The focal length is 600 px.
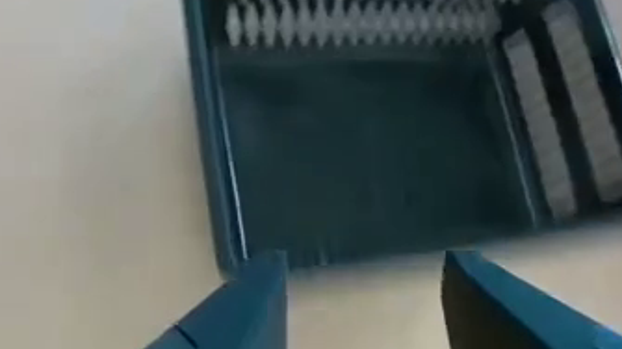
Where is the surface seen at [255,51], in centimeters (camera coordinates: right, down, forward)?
(-2.2, -4.8, 23.9)

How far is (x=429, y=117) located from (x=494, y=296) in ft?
0.570

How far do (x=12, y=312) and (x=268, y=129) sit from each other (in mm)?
107

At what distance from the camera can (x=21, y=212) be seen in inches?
8.02

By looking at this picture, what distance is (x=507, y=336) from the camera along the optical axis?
0.262 ft

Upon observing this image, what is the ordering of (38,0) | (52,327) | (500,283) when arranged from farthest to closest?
(38,0)
(52,327)
(500,283)

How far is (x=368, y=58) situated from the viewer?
25.4 cm

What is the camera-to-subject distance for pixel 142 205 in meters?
0.214

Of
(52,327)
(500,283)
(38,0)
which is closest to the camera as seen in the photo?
(500,283)

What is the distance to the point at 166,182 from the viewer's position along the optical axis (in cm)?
21.9

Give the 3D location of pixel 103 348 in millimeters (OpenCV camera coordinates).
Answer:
(-67, 56, 196)

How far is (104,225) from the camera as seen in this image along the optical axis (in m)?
0.209

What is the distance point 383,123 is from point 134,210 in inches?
4.03

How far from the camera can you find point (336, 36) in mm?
242

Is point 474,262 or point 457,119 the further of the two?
point 457,119

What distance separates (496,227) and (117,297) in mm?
146

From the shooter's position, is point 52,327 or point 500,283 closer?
point 500,283

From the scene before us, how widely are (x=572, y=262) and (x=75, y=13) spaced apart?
22.2 centimetres

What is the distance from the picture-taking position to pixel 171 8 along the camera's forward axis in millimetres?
242

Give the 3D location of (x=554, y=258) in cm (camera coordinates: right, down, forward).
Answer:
(10.1, 3.5, 24.7)

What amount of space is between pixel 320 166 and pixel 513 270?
0.089 m

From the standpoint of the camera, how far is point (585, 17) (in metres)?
0.226
